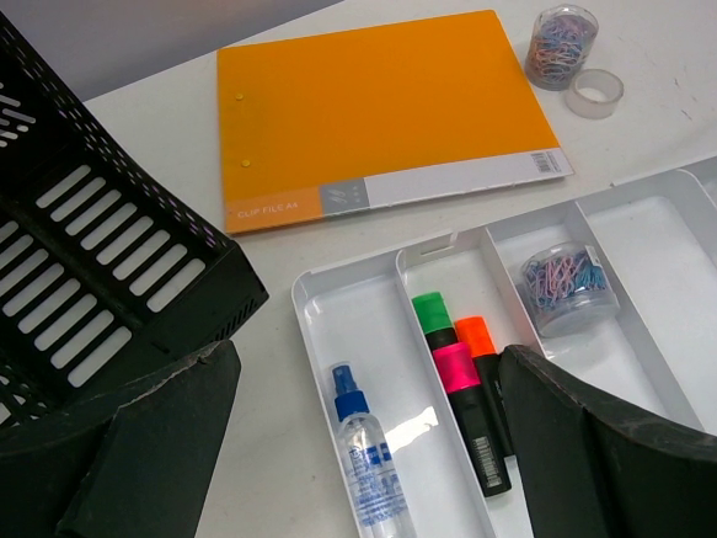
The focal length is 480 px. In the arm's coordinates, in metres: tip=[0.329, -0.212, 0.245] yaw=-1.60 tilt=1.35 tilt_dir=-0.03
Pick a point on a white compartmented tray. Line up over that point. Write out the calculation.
White compartmented tray: at (690, 240)
Going straight down, the gripper lands at: (379, 458)
Gap right in the picture ~ 0.268 m
Gap up in the picture ~ 0.183 m
Picture right, in the arm's axes = (cos(yaw), sin(yaw)) = (cos(-1.60), sin(-1.60)) = (-0.029, -1.000)
Picture up, in the arm's axes = (-sin(yaw), cos(yaw)) = (1.000, -0.029)
Move = gap right * picture right + gap up * picture up = 0.268 * (-0.029, -1.000) + 0.183 * (1.000, -0.029) = (0.175, -0.273) m
New position = tip + move = (0.329, -0.212) + (0.175, -0.273) = (0.504, -0.485) m
Distance to move = sqrt(0.175**2 + (-0.273)**2) = 0.324 m
Lined up already (within 0.02 m)? 0.324 >= 0.02, so no
